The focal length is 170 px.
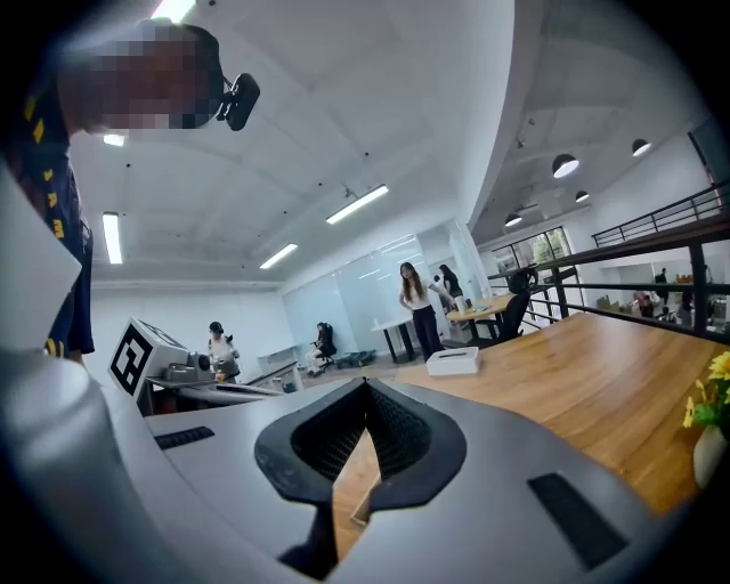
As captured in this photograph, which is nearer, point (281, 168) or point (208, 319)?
point (281, 168)

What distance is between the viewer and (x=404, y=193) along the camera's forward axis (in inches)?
132.13

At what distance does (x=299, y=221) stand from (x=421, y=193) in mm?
2706

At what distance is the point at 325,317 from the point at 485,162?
168.00 inches

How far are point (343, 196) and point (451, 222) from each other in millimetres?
2243

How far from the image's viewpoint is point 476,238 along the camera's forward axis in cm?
445.7

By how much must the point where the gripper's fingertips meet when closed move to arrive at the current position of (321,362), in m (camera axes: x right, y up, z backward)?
(-1.053, -1.596, -3.777)

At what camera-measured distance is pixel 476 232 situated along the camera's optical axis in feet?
14.43

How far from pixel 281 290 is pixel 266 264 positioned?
5.313 feet

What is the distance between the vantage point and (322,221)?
12.544ft

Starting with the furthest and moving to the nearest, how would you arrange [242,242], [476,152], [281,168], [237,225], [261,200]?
[242,242] → [237,225] → [261,200] → [281,168] → [476,152]

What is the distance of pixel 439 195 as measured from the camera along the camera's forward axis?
310.3 cm

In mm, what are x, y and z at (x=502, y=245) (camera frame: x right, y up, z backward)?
(4455, 1542, -4653)

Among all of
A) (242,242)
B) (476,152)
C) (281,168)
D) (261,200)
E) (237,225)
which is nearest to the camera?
(476,152)

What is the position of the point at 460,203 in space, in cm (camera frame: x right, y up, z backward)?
(187.6, 177.7, -294.8)

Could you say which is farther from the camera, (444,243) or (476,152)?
(444,243)

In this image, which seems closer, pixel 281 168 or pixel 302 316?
pixel 281 168

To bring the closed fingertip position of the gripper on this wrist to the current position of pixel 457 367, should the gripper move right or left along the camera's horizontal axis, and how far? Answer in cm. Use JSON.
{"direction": "right", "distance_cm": 36.4}

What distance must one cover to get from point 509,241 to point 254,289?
7.95 meters

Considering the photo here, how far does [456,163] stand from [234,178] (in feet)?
11.66

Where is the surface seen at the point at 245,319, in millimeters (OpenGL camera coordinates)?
(-3113, -699, -3938)

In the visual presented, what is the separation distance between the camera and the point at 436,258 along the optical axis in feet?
11.12

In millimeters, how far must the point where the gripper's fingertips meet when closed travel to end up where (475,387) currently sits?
568

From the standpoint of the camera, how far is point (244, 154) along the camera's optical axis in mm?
1777

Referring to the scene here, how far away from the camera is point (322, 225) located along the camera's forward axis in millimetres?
3980

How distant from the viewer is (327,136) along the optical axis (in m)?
2.00

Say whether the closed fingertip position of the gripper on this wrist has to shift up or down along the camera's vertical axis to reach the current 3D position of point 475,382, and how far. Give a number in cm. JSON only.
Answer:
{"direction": "down", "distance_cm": 24.9}
